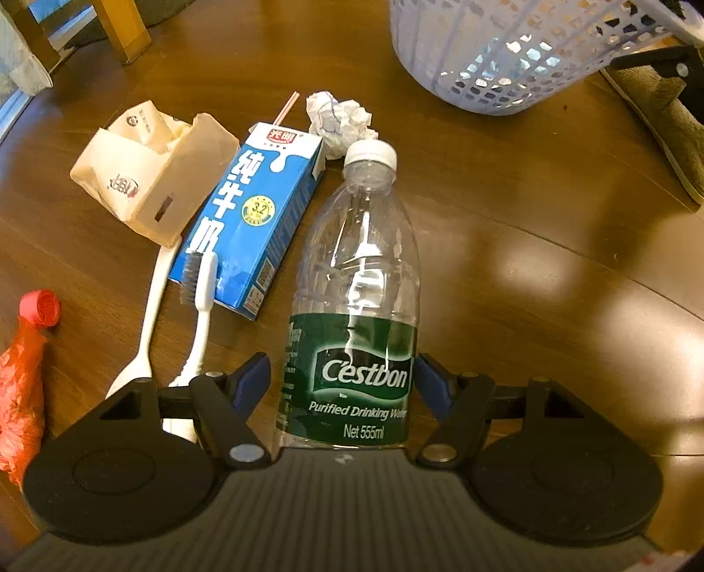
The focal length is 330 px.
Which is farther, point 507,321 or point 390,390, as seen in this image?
point 507,321

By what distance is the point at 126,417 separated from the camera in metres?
0.071

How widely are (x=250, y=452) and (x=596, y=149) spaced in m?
0.371

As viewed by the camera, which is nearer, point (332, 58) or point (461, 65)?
point (461, 65)

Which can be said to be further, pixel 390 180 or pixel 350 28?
pixel 350 28

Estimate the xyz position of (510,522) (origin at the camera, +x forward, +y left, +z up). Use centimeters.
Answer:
(3.8, -2.7, -4.0)

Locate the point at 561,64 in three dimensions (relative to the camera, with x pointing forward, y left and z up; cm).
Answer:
(13.9, -13.9, 13.8)

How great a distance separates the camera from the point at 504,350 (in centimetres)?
18.7

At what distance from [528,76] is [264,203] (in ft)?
0.660

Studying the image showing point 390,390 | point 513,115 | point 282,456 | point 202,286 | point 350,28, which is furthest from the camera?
point 350,28

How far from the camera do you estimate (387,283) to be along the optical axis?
0.459ft

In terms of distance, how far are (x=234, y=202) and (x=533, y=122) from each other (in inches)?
10.78

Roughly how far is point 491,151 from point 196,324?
0.257m

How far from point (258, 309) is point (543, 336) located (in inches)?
7.33

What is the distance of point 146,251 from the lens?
21.3 centimetres

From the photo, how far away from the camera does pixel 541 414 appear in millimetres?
67

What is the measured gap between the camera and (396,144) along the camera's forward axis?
0.236 meters

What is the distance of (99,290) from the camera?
0.205 m

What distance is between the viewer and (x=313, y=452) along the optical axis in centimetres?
6.1

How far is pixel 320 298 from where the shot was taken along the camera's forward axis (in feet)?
0.458

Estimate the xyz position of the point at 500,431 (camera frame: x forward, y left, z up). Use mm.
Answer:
(168, -96, -92)

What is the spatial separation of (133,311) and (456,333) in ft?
0.721

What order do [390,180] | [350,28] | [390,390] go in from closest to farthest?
[390,390] → [390,180] → [350,28]
